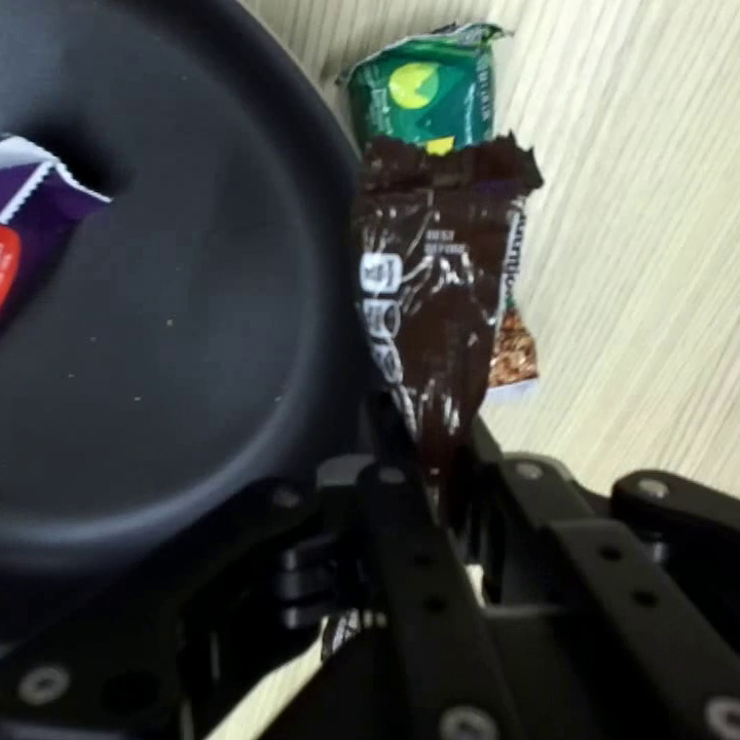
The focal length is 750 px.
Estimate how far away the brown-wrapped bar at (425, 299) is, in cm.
13.4
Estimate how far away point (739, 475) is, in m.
0.32
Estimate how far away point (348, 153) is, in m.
0.20
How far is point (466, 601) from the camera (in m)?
0.09
